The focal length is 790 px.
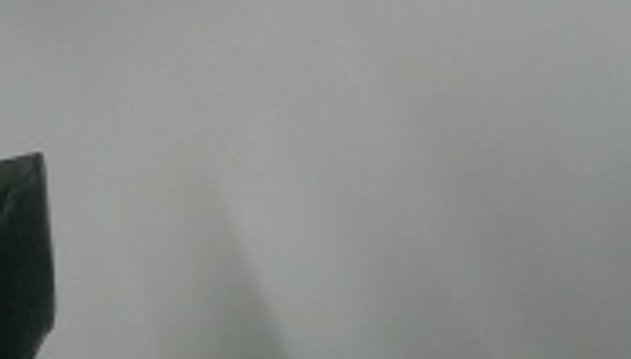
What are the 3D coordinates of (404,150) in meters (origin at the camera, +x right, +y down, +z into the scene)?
(0.018, -0.006, 0.165)

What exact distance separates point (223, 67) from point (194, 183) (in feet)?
0.105

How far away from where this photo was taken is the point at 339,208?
0.158 meters

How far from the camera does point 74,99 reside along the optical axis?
178 millimetres

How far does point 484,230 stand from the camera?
154 mm

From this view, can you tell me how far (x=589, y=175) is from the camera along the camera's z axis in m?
0.159

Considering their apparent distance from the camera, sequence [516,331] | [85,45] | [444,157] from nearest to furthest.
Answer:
[516,331] < [444,157] < [85,45]

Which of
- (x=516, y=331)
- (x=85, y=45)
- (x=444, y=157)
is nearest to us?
(x=516, y=331)

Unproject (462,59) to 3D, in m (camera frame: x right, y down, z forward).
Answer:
(0.033, -0.027, 0.178)

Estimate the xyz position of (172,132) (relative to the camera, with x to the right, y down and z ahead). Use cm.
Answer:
(-3.1, -1.0, 17.1)

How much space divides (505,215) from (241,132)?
0.058 meters

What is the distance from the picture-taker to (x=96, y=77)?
0.181 metres

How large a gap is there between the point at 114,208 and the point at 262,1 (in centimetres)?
6.5

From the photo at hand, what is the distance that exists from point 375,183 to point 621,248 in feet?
0.159

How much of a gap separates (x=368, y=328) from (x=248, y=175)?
41mm

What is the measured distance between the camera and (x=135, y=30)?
18.8 centimetres

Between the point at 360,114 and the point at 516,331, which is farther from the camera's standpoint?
the point at 360,114

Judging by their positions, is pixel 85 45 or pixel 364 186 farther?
pixel 85 45

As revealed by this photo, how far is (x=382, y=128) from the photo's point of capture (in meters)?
0.168

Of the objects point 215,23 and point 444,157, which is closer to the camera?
point 444,157

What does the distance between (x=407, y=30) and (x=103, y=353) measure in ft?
0.321

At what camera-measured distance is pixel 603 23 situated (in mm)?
181

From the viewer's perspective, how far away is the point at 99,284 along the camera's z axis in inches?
5.97
